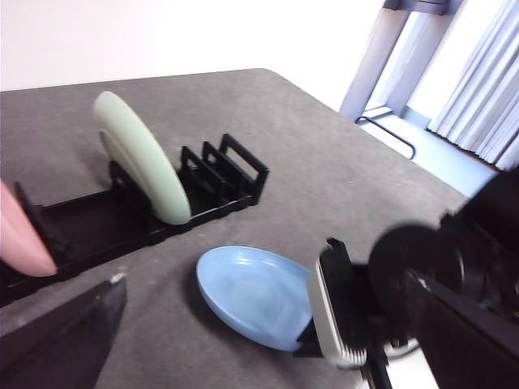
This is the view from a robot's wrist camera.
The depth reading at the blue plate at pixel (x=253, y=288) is 50.0 cm.
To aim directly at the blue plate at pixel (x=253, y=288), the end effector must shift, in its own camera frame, down.
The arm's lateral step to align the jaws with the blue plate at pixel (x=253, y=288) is 1.8 cm to the left.
